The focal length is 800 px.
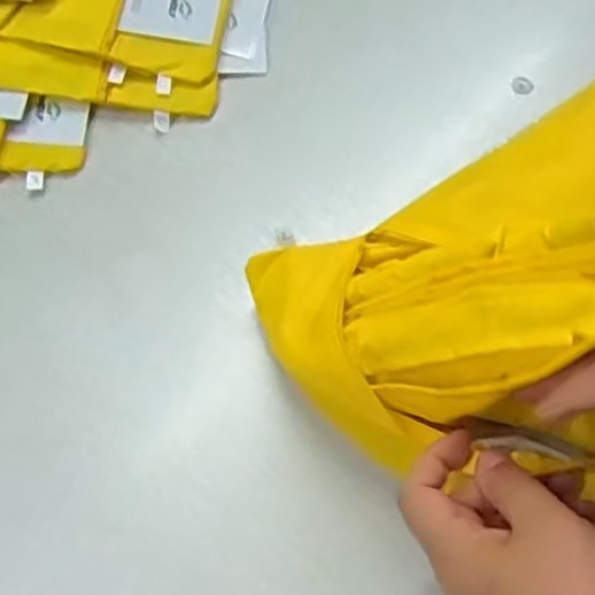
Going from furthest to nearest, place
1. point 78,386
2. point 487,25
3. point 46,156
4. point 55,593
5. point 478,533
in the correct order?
point 487,25 > point 46,156 > point 78,386 > point 55,593 > point 478,533

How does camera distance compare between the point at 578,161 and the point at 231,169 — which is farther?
the point at 231,169

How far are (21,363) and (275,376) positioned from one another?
15.2cm

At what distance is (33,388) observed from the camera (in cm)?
47.4

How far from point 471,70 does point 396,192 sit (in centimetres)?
11.8

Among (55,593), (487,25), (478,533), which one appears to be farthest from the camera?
(487,25)

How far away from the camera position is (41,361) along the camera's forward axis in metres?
0.48

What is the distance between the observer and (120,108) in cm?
55.6

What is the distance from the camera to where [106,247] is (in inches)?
20.26

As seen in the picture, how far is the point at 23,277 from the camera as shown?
50.4 cm

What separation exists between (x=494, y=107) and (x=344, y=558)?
330mm

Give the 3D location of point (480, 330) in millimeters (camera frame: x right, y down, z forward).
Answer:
(78, 14, 334)

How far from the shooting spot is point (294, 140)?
21.78 inches

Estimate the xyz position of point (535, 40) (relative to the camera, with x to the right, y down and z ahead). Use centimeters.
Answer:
(17.4, -18.6, 59.1)

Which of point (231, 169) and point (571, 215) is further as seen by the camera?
point (231, 169)

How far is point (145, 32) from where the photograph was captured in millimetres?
570

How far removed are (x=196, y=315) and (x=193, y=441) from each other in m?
0.08

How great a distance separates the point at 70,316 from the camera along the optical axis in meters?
0.49

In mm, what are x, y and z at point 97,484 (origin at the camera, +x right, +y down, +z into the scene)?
(-113, 106, 446)

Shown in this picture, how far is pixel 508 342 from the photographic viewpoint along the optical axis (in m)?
0.32

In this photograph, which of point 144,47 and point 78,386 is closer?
point 78,386

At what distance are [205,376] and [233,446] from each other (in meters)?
0.05

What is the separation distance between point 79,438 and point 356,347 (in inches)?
7.16
